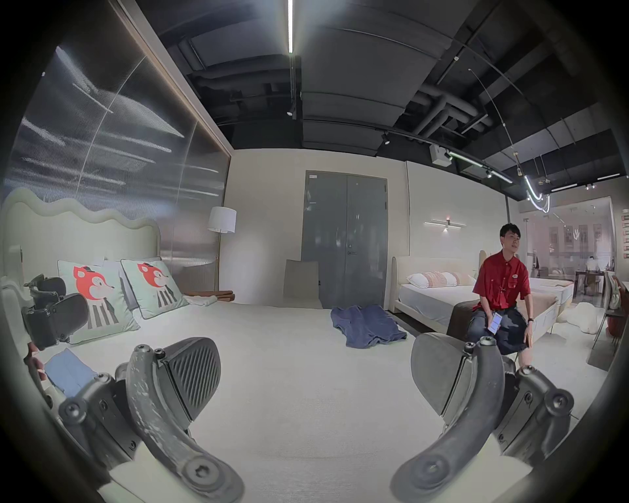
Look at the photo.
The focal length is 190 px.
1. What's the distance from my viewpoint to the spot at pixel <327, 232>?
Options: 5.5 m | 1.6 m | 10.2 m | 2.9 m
2.9 m
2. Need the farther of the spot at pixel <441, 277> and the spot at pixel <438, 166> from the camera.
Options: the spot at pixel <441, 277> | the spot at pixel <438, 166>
the spot at pixel <438, 166>
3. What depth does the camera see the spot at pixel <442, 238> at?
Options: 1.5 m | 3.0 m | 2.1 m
3.0 m
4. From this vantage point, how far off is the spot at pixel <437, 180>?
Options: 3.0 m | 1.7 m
3.0 m
